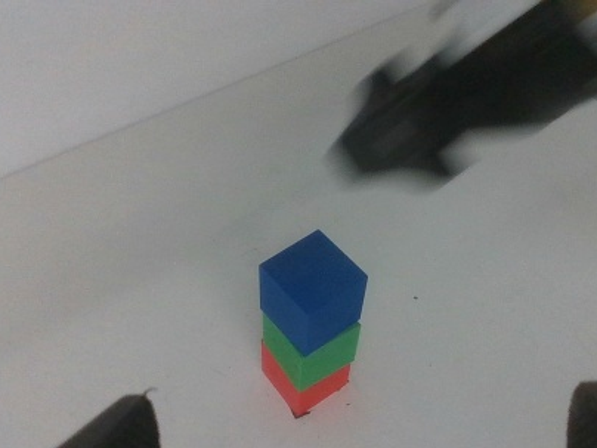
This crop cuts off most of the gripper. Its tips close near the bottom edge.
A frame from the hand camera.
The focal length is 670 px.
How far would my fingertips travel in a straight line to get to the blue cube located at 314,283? 0.306 metres.
